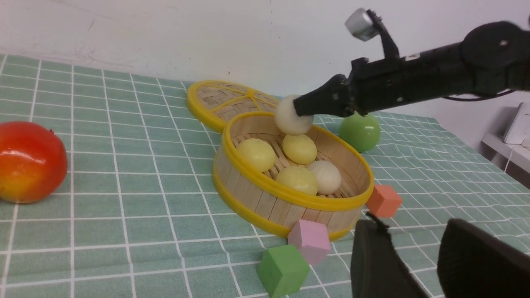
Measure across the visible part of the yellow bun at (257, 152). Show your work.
Actual span ≈ 5.1 cm
Endpoints: (244, 140), (272, 166)
Span in pixels = √((272 − 244)² + (166 − 140)²) = 38 px
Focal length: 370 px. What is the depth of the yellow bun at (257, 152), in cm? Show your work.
Distance from the camera = focal length × actual span ÷ span in pixels = 370 × 5.1 ÷ 38 = 49.7 cm
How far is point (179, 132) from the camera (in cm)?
58.3
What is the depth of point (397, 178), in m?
0.71
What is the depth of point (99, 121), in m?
0.53
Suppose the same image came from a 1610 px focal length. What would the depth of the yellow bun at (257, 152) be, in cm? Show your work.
Distance from the camera = focal length × actual span ÷ span in pixels = 1610 × 5.1 ÷ 38 = 216.1 cm
